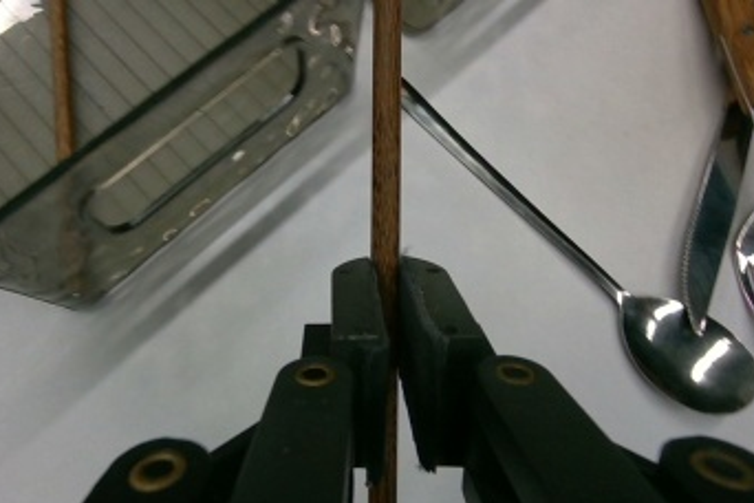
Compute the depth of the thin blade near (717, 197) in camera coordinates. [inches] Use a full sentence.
In this image, the depth of the thin blade near (717, 197) is roughly 7.9 in.
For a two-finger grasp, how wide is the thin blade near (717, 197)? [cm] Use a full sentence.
A gripper closing on the thin blade near (717, 197) needs an opening of about 1.5 cm.
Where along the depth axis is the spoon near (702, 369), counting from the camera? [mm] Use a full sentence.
The spoon near (702, 369) is at a depth of 177 mm.
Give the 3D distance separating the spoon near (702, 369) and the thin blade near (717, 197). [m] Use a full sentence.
In the real scene, the spoon near (702, 369) and the thin blade near (717, 197) are separated by 0.076 m, point to point.
